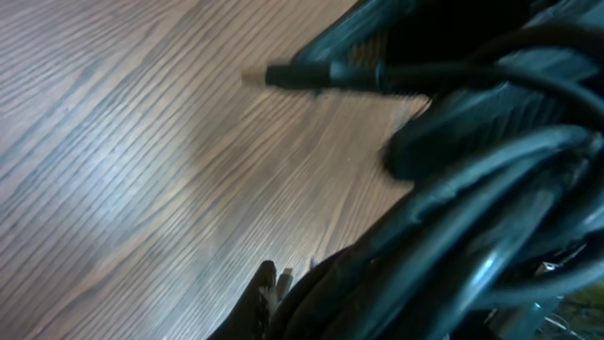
Q1. Ranking the spot at pixel x=432, y=162 and the spot at pixel x=26, y=84 by distance from the camera, which comes out farther?
A1. the spot at pixel x=26, y=84

Q2. Distance of the spot at pixel x=179, y=266 from camera < 20 inches?
A2. yep

Q3. Which is closest to the camera between the spot at pixel x=543, y=226 and the spot at pixel x=178, y=17?
A3. the spot at pixel x=543, y=226

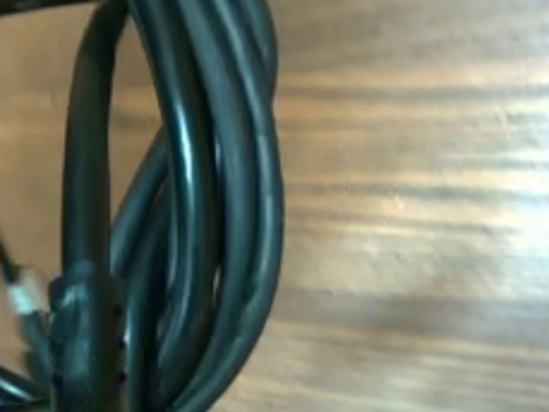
Q4. Distance of the spot at pixel x=437, y=123 from camera < 4 inches?
A4. nope

Q5. Which is closest to the camera between the spot at pixel x=25, y=408 and the spot at pixel x=391, y=310?
A5. the spot at pixel x=25, y=408

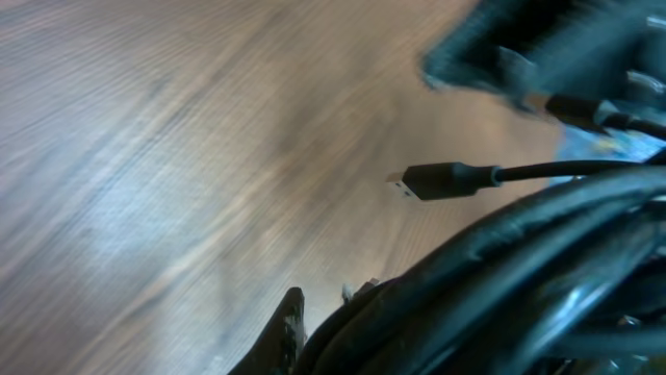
Q6. Distance of the spot at pixel x=27, y=133 from camera < 4.8 inches?
A6. nope

Q7. Which is closest to the camera between the spot at pixel x=263, y=143 and the spot at pixel x=138, y=177?
A7. the spot at pixel x=138, y=177

